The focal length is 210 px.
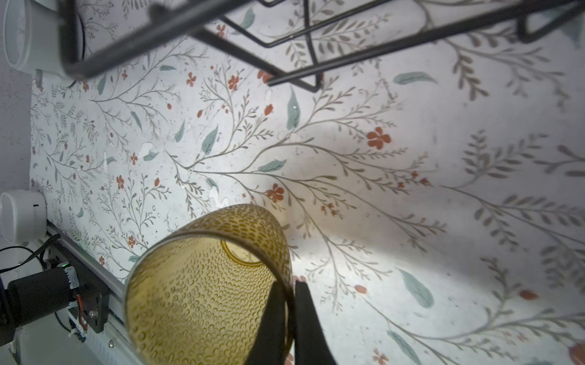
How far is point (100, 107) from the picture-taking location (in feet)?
0.98

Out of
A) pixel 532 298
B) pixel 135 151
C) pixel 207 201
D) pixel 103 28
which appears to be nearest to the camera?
pixel 532 298

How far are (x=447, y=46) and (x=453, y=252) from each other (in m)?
0.12

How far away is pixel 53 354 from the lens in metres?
0.39

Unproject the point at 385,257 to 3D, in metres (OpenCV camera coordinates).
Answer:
(0.065, 0.051, 0.138)

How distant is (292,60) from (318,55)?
0.070 ft

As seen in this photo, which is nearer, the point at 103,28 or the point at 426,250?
the point at 426,250

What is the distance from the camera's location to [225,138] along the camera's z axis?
0.645 feet

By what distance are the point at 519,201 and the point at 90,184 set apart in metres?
0.48

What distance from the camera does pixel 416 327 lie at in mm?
132

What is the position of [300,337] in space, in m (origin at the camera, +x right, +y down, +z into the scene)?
(0.003, 0.047, 0.063)

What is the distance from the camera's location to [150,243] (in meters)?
0.26

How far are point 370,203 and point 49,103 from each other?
22.58 inches

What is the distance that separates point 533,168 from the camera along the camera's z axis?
4.18 inches

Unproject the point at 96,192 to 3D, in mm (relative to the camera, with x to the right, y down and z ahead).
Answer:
(-297, 21, 312)

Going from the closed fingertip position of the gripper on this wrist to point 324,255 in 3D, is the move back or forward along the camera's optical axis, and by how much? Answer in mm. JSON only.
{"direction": "forward", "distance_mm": 63}

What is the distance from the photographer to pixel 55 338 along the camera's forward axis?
394 mm

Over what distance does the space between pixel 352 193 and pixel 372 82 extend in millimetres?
72

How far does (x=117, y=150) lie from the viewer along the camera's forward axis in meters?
0.28

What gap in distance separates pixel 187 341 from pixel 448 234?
15.5cm

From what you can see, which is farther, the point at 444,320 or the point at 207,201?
the point at 207,201

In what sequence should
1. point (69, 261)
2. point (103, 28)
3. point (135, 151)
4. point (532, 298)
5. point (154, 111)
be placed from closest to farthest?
point (532, 298) < point (154, 111) < point (135, 151) < point (103, 28) < point (69, 261)

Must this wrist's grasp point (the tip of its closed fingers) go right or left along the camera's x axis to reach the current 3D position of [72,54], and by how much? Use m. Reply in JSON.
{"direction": "left", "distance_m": 0.073}

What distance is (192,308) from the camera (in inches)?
4.50

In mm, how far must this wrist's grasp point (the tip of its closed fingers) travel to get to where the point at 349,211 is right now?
75

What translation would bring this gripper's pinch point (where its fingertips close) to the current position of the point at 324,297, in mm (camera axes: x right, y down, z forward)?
(27, 37, 65)
